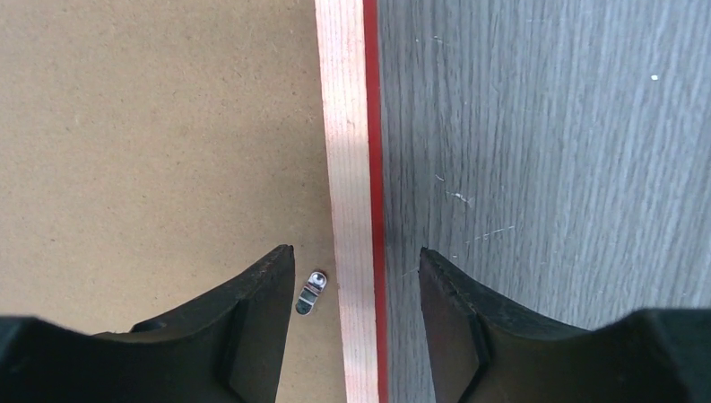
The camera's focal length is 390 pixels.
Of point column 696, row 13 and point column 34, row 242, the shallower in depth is point column 696, row 13.
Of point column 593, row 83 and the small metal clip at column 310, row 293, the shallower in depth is point column 593, row 83.
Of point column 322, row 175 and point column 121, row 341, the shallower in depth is point column 121, row 341.
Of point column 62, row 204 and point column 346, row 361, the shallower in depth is point column 346, row 361.
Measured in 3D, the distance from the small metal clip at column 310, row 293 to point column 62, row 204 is 13.7 centimeters.
